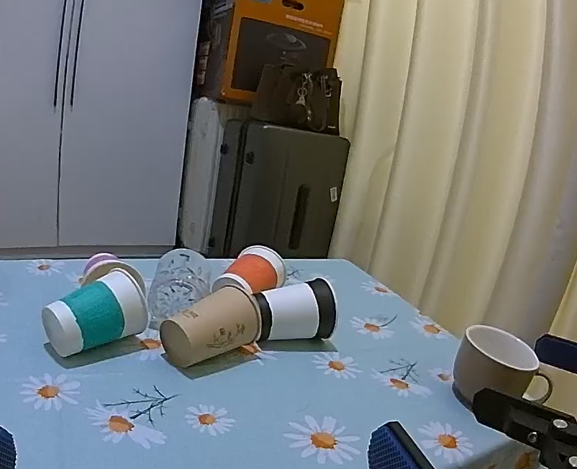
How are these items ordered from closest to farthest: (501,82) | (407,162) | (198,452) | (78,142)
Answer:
(198,452) → (501,82) → (407,162) → (78,142)

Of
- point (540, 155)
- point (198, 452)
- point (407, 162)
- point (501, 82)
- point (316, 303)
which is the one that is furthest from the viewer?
point (407, 162)

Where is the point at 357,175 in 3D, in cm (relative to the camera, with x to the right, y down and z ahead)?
(23.9, -20.1, 149.8)

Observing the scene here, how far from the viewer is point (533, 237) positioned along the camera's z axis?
0.942 m

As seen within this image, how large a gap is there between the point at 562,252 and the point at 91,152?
1.585 meters

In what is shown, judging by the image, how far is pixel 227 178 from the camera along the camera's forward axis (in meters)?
1.550

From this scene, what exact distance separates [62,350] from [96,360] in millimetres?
35

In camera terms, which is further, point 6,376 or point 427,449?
point 427,449

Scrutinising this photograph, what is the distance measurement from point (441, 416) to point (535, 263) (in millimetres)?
671

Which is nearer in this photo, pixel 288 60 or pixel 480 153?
pixel 480 153

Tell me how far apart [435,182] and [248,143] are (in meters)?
0.600

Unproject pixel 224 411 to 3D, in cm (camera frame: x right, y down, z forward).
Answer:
(-5.3, 15.5, 36.6)

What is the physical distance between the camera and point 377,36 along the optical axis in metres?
1.394

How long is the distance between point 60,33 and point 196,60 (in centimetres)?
54.7

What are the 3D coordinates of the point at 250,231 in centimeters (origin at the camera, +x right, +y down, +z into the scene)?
(-12.4, -1.1, 146.5)

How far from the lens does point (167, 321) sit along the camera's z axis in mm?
410

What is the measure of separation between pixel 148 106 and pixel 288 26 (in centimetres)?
62.4

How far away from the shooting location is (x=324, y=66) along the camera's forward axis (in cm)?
162.9

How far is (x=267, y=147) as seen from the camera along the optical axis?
1.392m

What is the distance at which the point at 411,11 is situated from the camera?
50.75 inches

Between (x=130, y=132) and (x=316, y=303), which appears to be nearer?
(x=316, y=303)

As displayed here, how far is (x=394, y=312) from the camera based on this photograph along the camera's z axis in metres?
0.668

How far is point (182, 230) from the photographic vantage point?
1.867m
